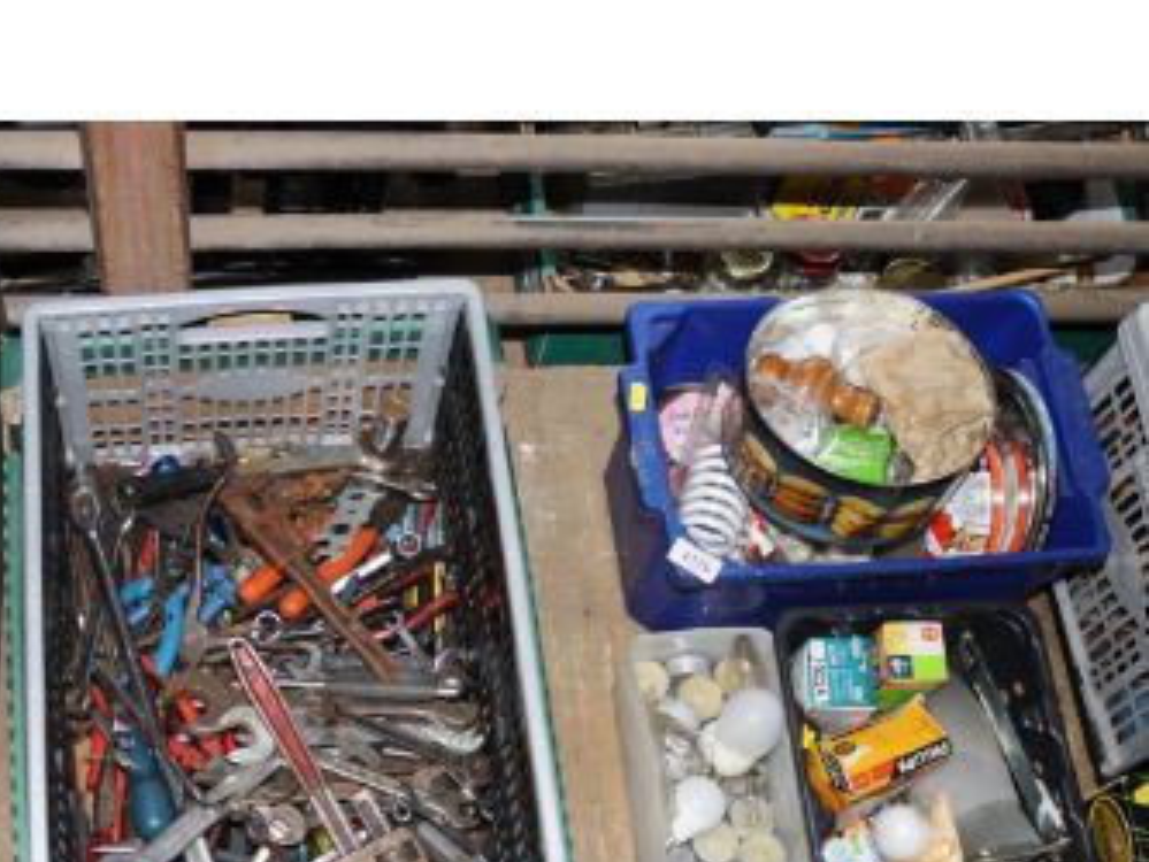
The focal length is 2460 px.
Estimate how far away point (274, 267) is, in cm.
210.7
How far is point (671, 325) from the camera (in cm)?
206.1
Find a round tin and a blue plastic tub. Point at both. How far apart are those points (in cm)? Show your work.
Round tin: at (795, 436), depth ≈ 195.8 cm
Blue plastic tub: at (833, 584), depth ≈ 200.2 cm
Difference across the image ≈ 12.3 cm
Depth difference = 200.2 − 195.8 = 4.4 cm
Distance = √(difference across the image² + depth difference²) = √(12.3² + 4.4²) = 13.1 cm
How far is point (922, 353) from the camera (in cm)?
197.6
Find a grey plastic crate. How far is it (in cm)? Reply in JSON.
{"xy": [281, 412], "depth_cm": 207.0}
